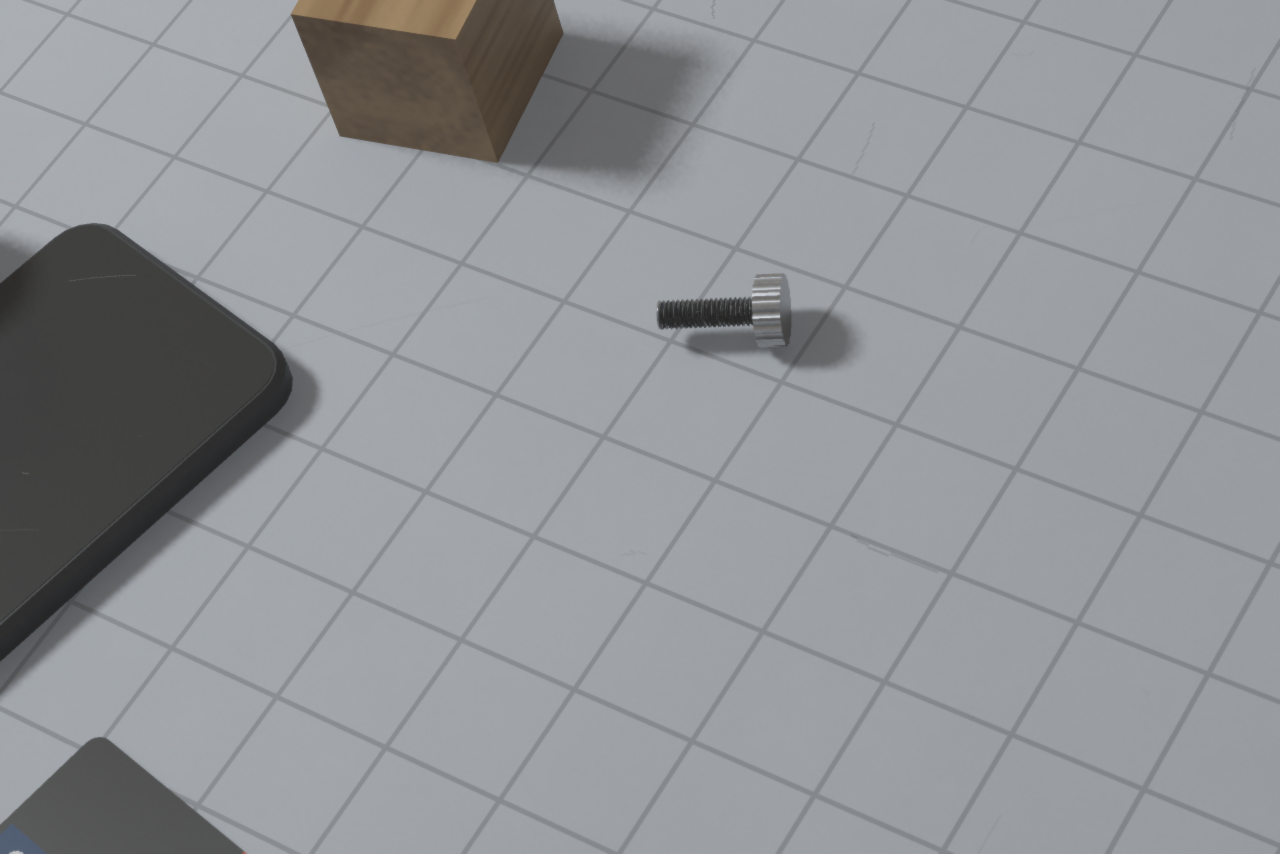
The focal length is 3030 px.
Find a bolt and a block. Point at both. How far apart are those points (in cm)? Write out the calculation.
Bolt: at (735, 311), depth: about 59.3 cm
Block: at (429, 68), depth: about 62.3 cm
Difference in the image plane: about 8.0 cm
Depth difference = 62.3 - 59.3 = 3.0 cm
Distance = sqrt(difference in the image plane^2 + depth difference^2) = sqrt(8.0^2 + 3.0^2) = 8.5 cm
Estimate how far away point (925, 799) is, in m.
0.532
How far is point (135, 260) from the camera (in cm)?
63.3
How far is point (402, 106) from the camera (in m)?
0.637
